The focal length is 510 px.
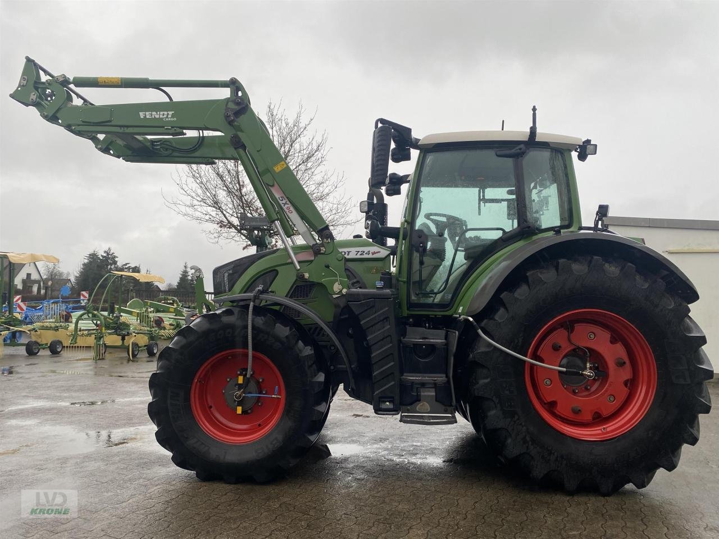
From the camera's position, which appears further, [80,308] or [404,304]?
[80,308]

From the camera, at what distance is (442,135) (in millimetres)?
4078

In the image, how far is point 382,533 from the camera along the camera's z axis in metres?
2.76

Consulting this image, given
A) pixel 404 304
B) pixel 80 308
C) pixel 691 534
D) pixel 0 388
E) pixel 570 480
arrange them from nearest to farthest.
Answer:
pixel 691 534
pixel 570 480
pixel 404 304
pixel 0 388
pixel 80 308

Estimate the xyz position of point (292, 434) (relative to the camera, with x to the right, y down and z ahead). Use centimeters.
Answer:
(-47, 116, 356)

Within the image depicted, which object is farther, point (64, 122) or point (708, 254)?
point (708, 254)

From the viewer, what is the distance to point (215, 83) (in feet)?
13.7

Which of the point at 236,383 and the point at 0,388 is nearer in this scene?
the point at 236,383

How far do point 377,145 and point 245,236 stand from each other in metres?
9.65

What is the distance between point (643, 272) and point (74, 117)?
4593 mm

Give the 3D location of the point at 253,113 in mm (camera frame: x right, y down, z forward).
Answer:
(-877, -1290, 4191)

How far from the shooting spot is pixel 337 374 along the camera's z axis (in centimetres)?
402

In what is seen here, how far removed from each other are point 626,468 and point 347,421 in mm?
2983

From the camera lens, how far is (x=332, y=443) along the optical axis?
15.3ft

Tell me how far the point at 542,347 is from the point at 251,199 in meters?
11.8

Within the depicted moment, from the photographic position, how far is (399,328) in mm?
3984

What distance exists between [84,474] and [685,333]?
4.33 m

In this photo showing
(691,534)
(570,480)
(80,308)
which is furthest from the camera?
(80,308)

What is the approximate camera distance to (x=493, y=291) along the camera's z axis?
3.44 m

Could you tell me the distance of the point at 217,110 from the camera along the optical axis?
4.16 m

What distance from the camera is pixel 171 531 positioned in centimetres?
278

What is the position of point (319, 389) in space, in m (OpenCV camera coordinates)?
(-0.29, 0.85, 3.61)

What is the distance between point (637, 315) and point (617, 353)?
307mm
